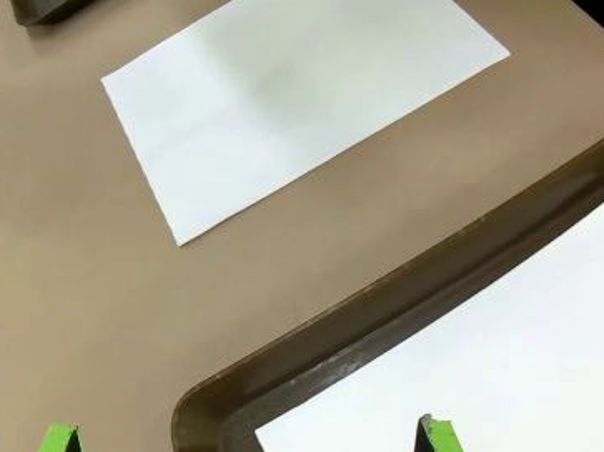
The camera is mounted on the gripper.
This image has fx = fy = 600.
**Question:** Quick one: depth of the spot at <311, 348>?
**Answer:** Approximately 0.359 m.

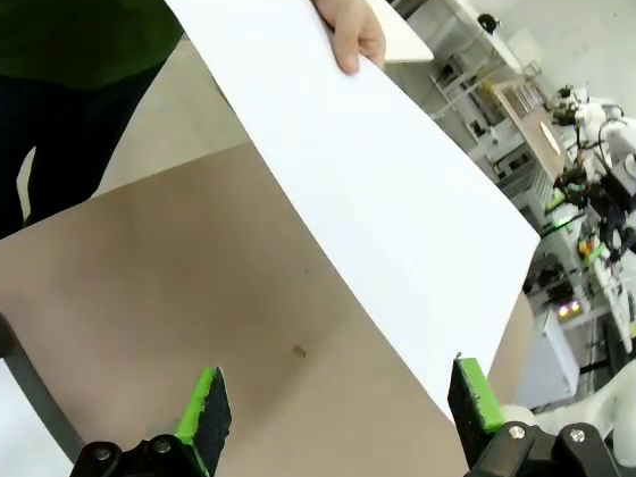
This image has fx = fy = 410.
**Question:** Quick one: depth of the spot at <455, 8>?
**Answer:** Approximately 3.187 m.

